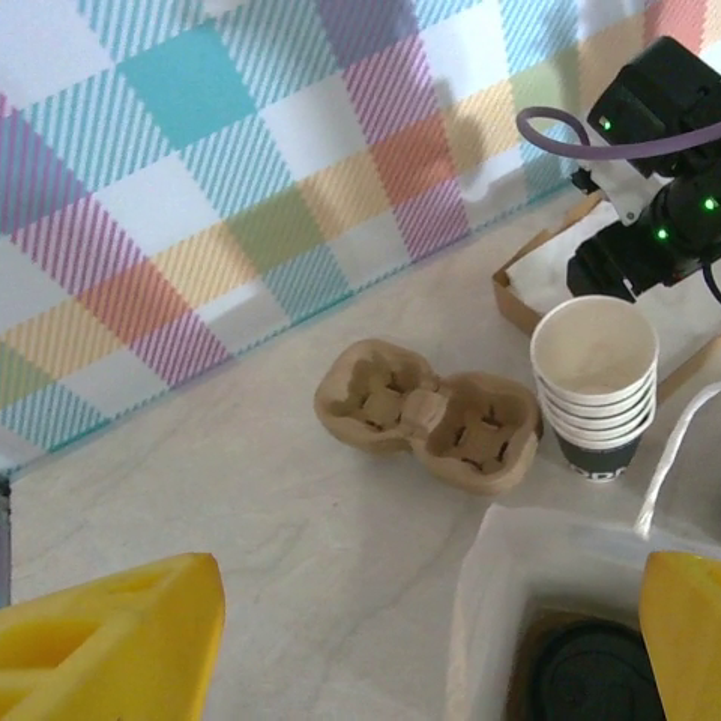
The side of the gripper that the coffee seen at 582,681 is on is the right.
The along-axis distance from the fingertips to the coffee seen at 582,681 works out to 6 inches.
